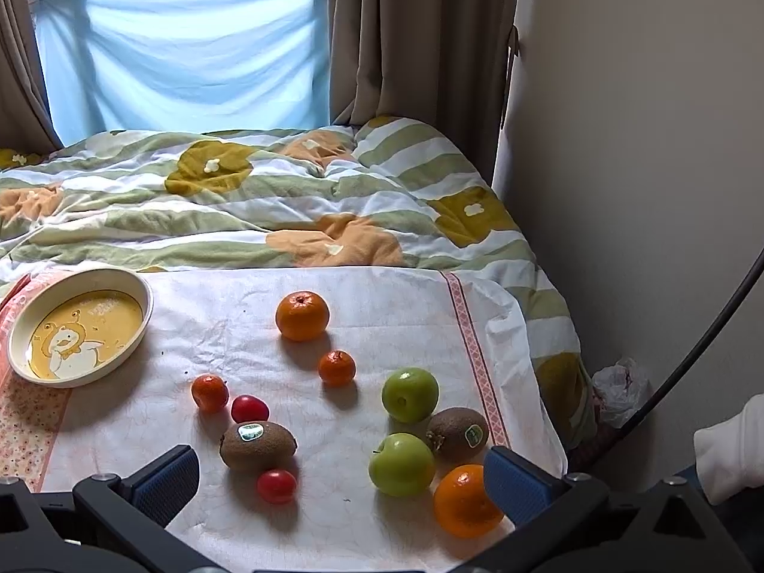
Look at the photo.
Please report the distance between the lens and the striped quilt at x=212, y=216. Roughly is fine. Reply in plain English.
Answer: The camera is 99 centimetres from the striped quilt.
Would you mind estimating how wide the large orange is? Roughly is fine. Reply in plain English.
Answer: About 6 centimetres.
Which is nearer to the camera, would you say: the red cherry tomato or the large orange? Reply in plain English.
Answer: Going with the red cherry tomato.
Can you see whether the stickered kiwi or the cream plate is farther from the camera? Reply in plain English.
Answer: The farther one is the cream plate.
